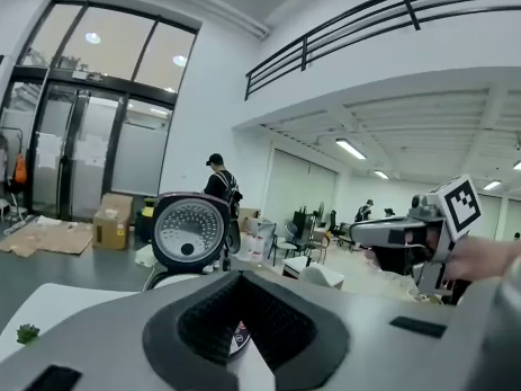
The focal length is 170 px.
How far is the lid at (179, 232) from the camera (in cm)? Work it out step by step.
Real span ≈ 25.5 cm
Endpoints: (152, 230), (227, 236)
Span in pixels = √((227 - 152)² + (236 - 230)²) = 75 px
Distance = focal length · real span / span in pixels = 170 · 25.5 / 75 = 57.8 cm
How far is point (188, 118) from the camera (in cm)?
298.5
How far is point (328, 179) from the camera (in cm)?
520.0
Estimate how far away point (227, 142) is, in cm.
338.0
